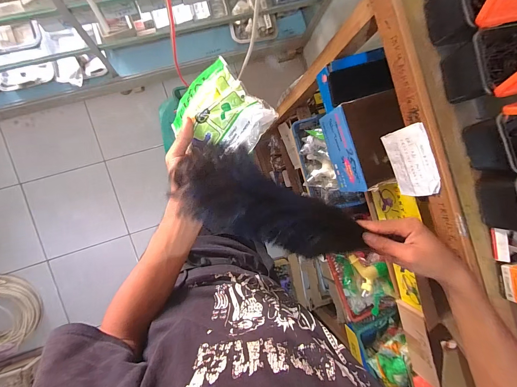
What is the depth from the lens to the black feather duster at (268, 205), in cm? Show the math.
Edge pixels: (193, 145), (365, 250)
Real size across the view ≈ 27.9 cm
Size in the image = √((365 - 193)² + (250 - 145)²) = 202 px
Focal length ≈ 270 px
Distance from the camera = focal length × real size / size in the image = 270 × 27.9 / 202 = 37.3 cm
